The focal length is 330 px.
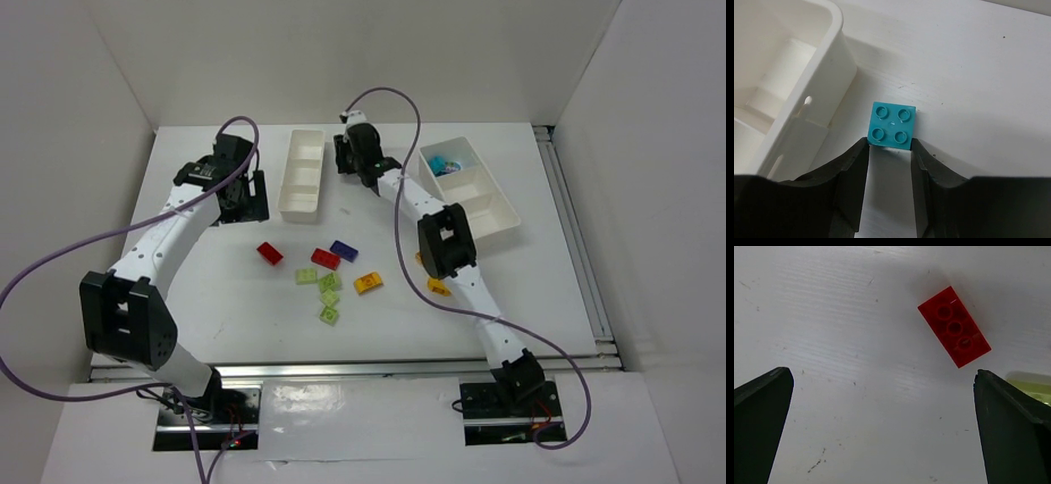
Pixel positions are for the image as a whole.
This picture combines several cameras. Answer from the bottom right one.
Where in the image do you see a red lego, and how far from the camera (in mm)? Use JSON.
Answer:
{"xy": [954, 326], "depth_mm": 269}

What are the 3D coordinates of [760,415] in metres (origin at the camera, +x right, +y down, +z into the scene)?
(-0.048, 0.018, 0.120)

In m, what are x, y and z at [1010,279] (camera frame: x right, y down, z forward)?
(0.098, -0.071, 0.268)

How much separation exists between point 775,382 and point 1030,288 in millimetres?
222

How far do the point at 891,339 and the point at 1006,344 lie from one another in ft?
0.334

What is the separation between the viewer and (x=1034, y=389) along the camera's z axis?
0.292 meters

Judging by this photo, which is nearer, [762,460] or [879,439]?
[762,460]

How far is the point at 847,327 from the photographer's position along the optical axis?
299mm

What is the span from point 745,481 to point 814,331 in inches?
8.12

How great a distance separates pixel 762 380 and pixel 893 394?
20.1 cm

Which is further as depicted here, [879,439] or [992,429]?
[879,439]

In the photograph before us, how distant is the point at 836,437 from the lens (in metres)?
0.347

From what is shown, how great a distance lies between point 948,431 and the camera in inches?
13.00

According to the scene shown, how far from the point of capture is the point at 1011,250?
25.9 cm

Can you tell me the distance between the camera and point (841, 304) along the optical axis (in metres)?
0.291

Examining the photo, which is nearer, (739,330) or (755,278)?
(755,278)

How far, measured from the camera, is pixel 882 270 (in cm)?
27.6

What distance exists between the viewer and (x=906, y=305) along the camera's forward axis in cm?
28.6
